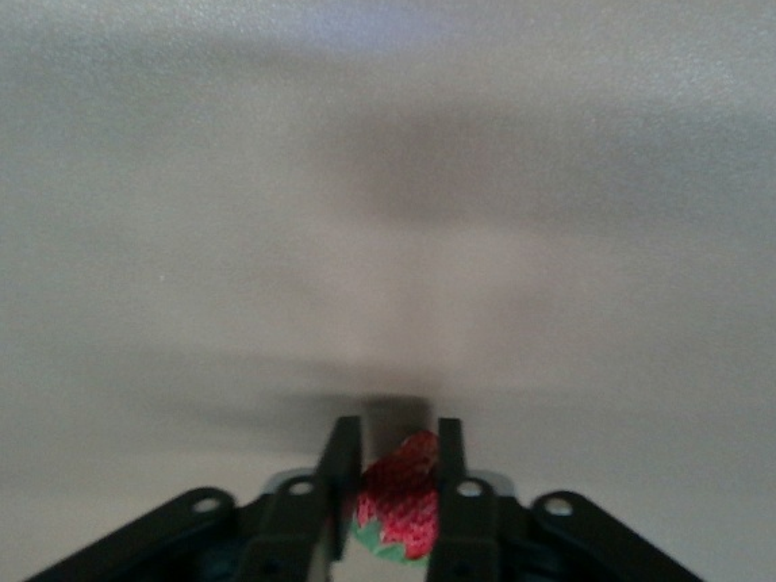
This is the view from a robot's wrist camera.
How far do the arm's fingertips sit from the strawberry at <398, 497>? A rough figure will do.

0.02 m

